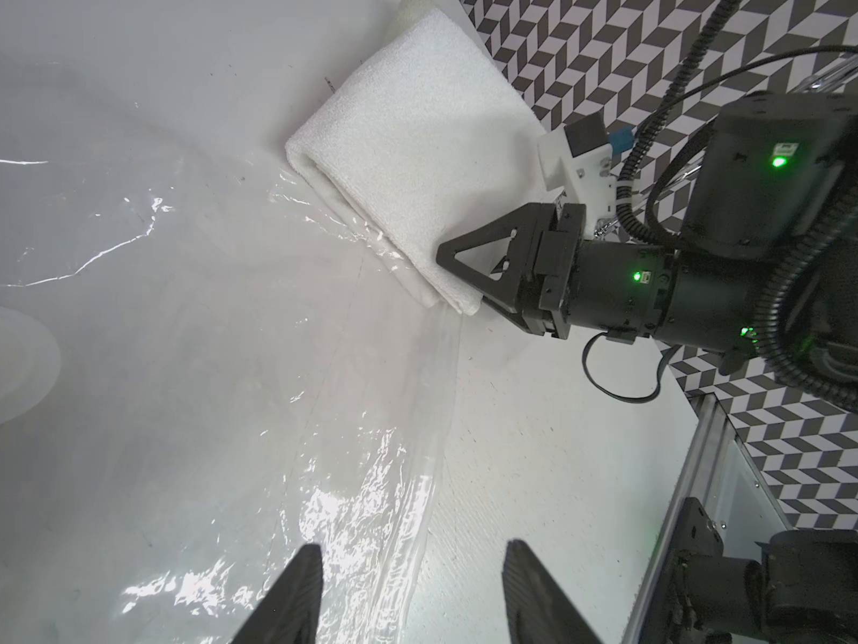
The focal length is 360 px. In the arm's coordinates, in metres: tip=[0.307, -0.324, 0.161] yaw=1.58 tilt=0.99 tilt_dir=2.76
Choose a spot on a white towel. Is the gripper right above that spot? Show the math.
White towel: pixel (413, 153)
Spot straight below the gripper: (262, 521)
Error right in the picture ~ 0.078 m
Error up in the picture ~ 0.258 m
Picture right, in the arm's axes = (cos(yaw), sin(yaw)) = (cos(1.58), sin(1.58)) = (-0.009, 1.000)
Picture up, in the arm's axes = (-sin(yaw), cos(yaw)) = (-1.000, -0.009)
Move = error right * picture right + error up * picture up = 0.078 * (-0.009, 1.000) + 0.258 * (-1.000, -0.009) = (-0.259, 0.076) m
Goal = tip + move = (0.307, -0.324) + (-0.259, 0.076) = (0.048, -0.248) m
Distance to move = sqrt((-0.259)**2 + 0.076**2) = 0.270 m
Lined up (within 0.02 m)? 0.270 >= 0.02, so no
